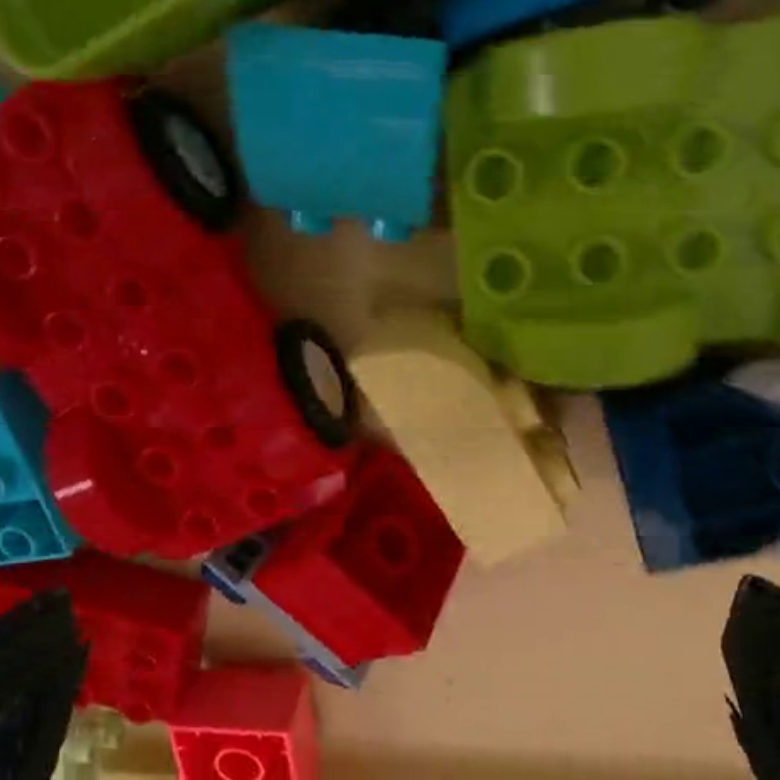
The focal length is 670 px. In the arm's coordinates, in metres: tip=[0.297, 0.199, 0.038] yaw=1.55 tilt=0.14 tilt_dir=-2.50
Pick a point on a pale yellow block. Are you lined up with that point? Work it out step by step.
Pale yellow block: at (456, 441)
Where the gripper would land: (416, 506)
Offset right in the picture: about 0.007 m
Offset up in the picture: about 0.014 m
Picture right, in the arm's axes = (cos(yaw), sin(yaw)) = (cos(1.55), sin(1.55)) = (0.021, 1.000)
Picture up, in the arm's axes = (-sin(yaw), cos(yaw)) = (-1.000, 0.021)
Move = offset right * picture right + offset up * picture up = 0.007 * (0.021, 1.000) + 0.014 * (-1.000, 0.021) = (-0.014, 0.007) m
New position = tip + move = (0.297, 0.199) + (-0.014, 0.007) = (0.283, 0.206) m
Length of the move = sqrt((-0.014)^2 + 0.007^2) = 0.016 m
Lined up (within 0.02 m)? 0.016 < 0.02, so yes
